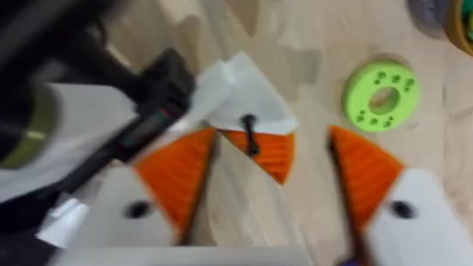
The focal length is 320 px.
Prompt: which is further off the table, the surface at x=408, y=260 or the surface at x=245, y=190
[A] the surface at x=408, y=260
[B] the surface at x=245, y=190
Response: A

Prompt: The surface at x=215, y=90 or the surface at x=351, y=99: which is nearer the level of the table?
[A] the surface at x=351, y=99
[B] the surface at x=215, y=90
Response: A

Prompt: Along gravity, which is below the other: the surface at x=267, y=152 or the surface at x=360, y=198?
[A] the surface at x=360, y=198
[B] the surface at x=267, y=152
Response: B

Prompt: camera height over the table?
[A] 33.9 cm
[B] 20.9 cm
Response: A

